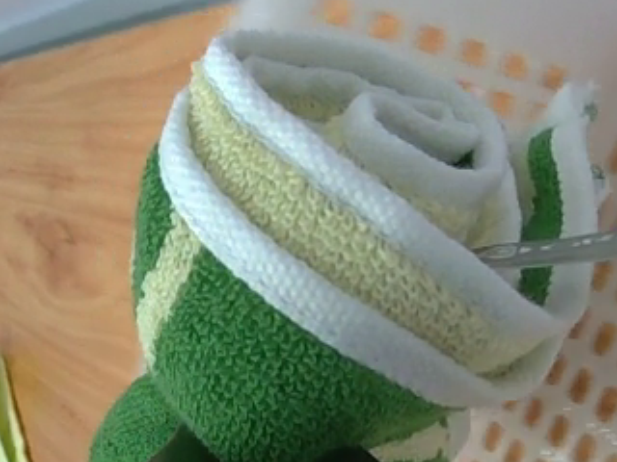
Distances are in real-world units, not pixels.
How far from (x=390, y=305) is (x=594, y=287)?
149 millimetres

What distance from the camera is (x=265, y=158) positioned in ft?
0.320

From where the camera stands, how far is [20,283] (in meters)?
0.613

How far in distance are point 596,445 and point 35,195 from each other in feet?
1.603

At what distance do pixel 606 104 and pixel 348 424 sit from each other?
0.160 metres

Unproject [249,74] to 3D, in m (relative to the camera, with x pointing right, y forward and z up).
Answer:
(-0.008, 0.104, 0.021)

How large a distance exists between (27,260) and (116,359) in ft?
0.593

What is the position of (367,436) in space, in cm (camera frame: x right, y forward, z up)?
(0.8, 10.1, -2.8)

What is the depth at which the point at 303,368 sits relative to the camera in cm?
9.5

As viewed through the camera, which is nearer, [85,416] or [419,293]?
[419,293]

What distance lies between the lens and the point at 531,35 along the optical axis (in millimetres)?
209

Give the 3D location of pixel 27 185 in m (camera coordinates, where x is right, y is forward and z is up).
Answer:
(-0.231, 0.608, 0.037)

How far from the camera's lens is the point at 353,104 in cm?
10.8

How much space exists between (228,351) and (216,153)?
27mm

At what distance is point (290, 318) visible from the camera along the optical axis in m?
0.094

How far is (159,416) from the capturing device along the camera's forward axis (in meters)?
0.114

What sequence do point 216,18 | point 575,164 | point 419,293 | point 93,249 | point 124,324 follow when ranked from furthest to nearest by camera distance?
point 93,249, point 124,324, point 216,18, point 575,164, point 419,293

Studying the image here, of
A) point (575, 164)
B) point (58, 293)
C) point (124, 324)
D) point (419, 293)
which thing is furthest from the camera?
point (58, 293)

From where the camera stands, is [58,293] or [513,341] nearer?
[513,341]

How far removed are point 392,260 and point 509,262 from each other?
0.029 m

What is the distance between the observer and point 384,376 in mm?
96

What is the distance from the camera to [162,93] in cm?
44.0

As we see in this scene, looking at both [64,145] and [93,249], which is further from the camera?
[64,145]
